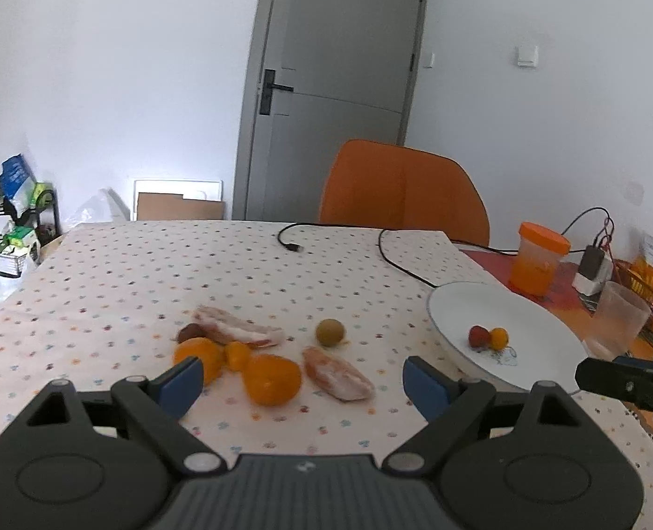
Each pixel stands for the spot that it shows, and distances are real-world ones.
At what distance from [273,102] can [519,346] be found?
5.171ft

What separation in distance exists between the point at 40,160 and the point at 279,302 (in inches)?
71.66

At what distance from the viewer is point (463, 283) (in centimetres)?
41.4

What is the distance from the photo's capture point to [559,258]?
50.3cm

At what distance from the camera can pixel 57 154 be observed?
133.2cm

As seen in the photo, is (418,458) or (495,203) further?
(495,203)

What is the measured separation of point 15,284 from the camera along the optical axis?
1.099 metres

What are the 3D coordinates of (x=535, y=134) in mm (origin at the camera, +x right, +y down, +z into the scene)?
(719, -451, 972)

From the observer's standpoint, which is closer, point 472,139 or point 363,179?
point 363,179

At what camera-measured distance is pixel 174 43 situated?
4.280 feet

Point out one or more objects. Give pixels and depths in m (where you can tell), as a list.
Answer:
- dark brown fruit (191,332)
- round greenish-brown fruit (331,332): 0.316 m
- worktop (122,284): 0.348 m

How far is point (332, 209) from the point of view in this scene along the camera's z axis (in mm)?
758

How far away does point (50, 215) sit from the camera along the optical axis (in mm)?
1402

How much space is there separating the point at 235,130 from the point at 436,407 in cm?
171.3

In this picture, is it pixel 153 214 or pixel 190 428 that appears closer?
pixel 190 428

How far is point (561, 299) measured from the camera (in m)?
0.544

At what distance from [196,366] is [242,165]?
1.667m

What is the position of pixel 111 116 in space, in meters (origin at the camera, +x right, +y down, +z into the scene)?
(-1.045, -0.750, 1.360)
